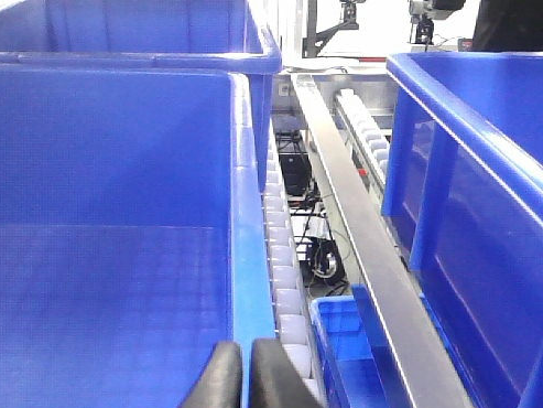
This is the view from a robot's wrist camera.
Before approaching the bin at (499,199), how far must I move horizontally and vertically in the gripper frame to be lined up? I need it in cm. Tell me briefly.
You'd move 16.3 centimeters to the right and 3.1 centimeters down.
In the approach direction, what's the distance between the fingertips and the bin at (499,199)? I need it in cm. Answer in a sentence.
The gripper's remaining advance to be level with the bin at (499,199) is 22.8 centimeters.
